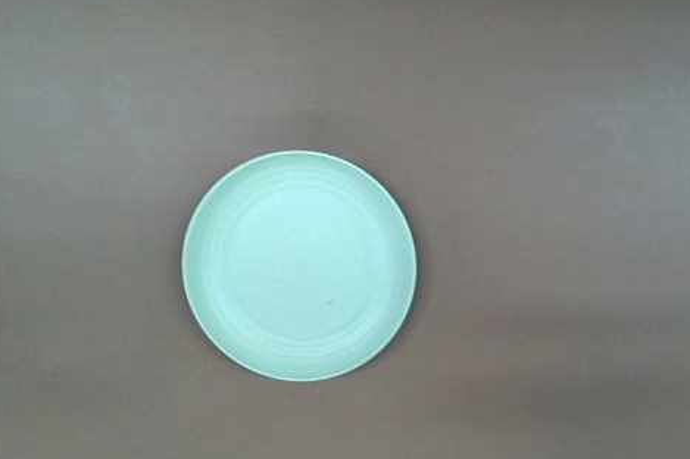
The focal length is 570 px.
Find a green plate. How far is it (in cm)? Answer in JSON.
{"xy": [299, 249], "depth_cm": 56.4}
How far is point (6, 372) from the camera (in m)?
0.59
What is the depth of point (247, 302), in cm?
56.9
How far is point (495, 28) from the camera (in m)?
0.54
